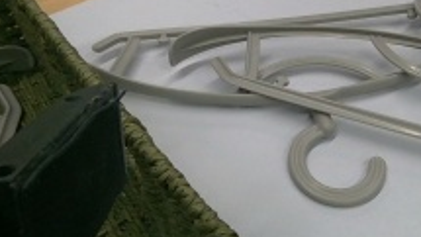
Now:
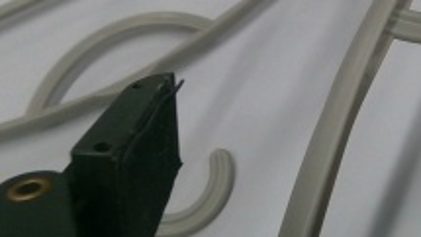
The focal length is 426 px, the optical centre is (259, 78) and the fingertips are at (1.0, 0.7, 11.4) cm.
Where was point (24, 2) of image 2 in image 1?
[245, 27]
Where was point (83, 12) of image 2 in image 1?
[282, 45]
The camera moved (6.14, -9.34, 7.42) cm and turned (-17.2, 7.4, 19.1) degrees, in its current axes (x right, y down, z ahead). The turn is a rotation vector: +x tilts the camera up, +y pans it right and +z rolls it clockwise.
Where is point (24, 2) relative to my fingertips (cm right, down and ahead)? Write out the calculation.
Match in image 1: (245, 27)
Lens distortion: small
With the camera's turn undone = (245, 27) rotated by (17.2, -7.4, -19.1) degrees = (146, -93)
Disparity in x = 146 - 24 = 122 px
Pixels from centre = 146 - 259 = -113 px
Depth = (focal length * move right - pixels from centre * move ahead) / disparity = (426 * 6.14 - (-113) * 7.42) / 122 = (2615.64 - (-838.46)) / 122 = 3454.1 / 122 = 28.3 cm
Right of the camera = (x - centre x) * depth / focal length = (24 - 259) * 28.3 / 426 = -15.6 cm
Down from the camera = (y - centre y) * depth / focal length = (2 - 78) * 28.3 / 426 = -5.0 cm
From the fingertips = (right, down, depth) - fingertips = (-15.6, -5.0, 28.3) - (1.0, 0.7, 11.4) = (-16.6, -5.7, 16.9) cm
Is that point where the fingertips would close? no
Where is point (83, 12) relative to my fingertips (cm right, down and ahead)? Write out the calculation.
Match in image 1: (282, 45)
Lens distortion: small
With the camera's turn undone = (282, 45) rotated by (17.2, -7.4, -19.1) degrees = (192, -86)
Disparity in x = 192 - 83 = 109 px
Pixels from centre = 192 - 259 = -67 px
Depth = (focal length * move right - pixels from centre * move ahead) / disparity = (426 * 6.14 - (-67) * 7.42) / 109 = (2615.64 - (-497.14)) / 109 = 3112.78 / 109 = 28.6 cm
Right of the camera = (x - centre x) * depth / focal length = (83 - 259) * 28.6 / 426 = -11.8 cm
Down from the camera = (y - centre y) * depth / focal length = (12 - 78) * 28.6 / 426 = -4.4 cm
From the fingertips = (right, down, depth) - fingertips = (-11.8, -4.4, 28.6) - (1.0, 0.7, 11.4) = (-12.8, -5.1, 17.2) cm
Is that point where the fingertips would close? no
